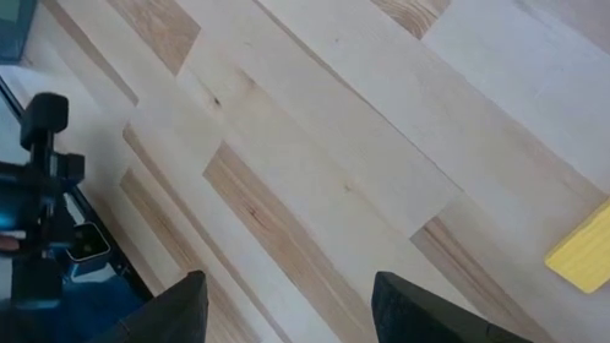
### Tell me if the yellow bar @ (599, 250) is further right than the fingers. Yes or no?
yes

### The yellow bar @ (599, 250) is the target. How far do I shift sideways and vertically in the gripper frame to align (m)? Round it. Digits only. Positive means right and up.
(0.16, -0.02)

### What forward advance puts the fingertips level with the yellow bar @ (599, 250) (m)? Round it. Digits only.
0.08

